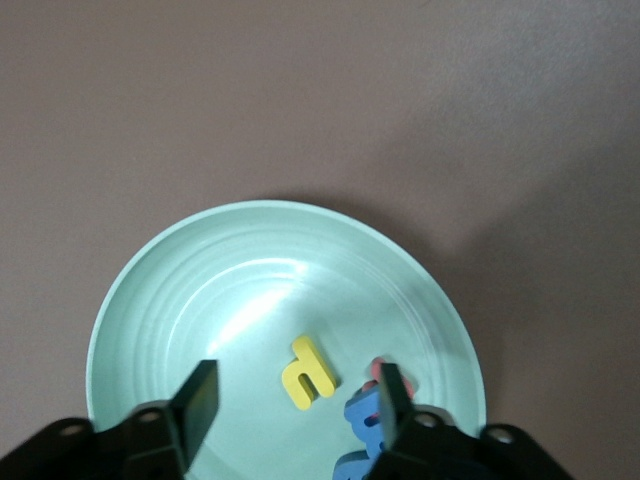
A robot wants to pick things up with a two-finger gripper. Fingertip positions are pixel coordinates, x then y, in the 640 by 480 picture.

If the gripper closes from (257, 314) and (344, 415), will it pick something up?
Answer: No

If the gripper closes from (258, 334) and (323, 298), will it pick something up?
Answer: No

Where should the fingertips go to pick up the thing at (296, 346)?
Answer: [[269, 390], [340, 349]]

